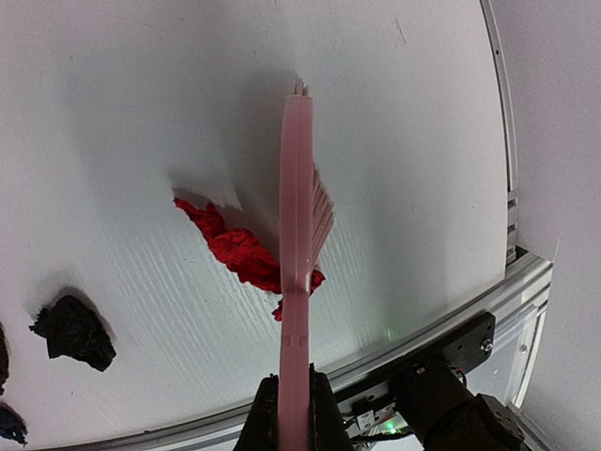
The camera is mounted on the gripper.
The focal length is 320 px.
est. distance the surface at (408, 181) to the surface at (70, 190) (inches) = 8.9
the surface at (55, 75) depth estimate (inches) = 5.5
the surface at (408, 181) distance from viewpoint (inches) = 8.7
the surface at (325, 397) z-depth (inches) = 3.0
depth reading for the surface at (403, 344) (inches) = 10.8
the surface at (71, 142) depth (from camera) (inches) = 6.1
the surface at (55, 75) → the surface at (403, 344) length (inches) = 13.4
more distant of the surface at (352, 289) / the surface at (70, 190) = surface at (352, 289)
